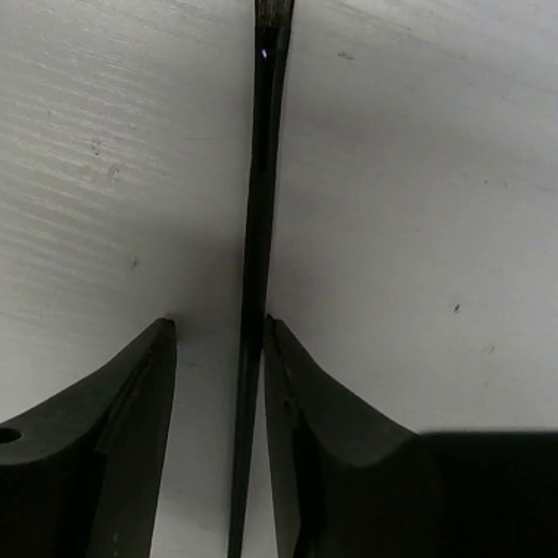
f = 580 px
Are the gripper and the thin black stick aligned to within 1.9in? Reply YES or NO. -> NO
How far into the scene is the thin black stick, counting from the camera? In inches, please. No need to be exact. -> roughly 5in
